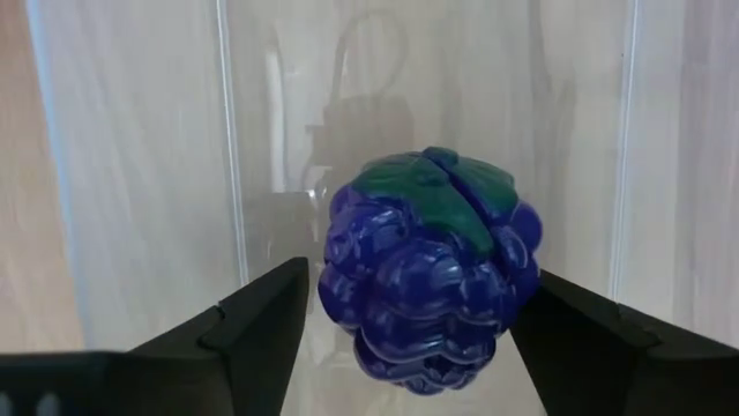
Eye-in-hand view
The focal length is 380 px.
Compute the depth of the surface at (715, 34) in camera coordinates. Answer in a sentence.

The surface at (715, 34) is at a depth of 111 mm.

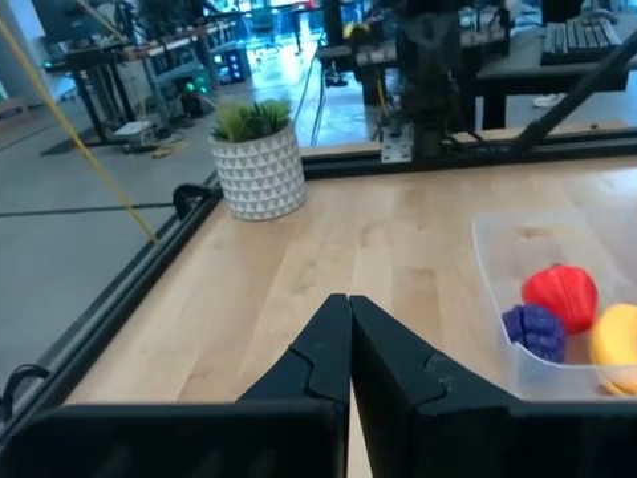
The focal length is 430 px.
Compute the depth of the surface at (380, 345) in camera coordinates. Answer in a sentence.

The surface at (380, 345) is at a depth of 78 mm.

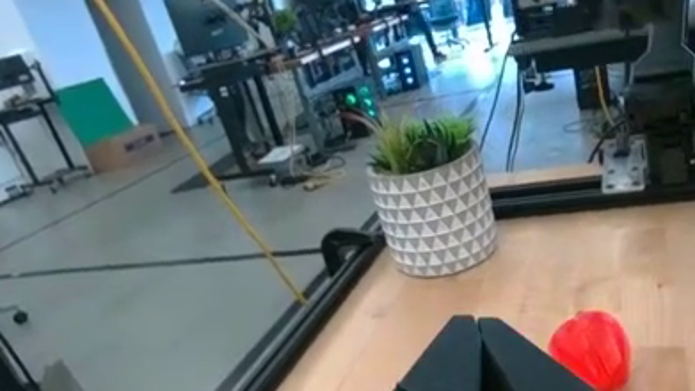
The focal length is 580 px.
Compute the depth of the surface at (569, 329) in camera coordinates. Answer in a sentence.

The surface at (569, 329) is at a depth of 396 mm.

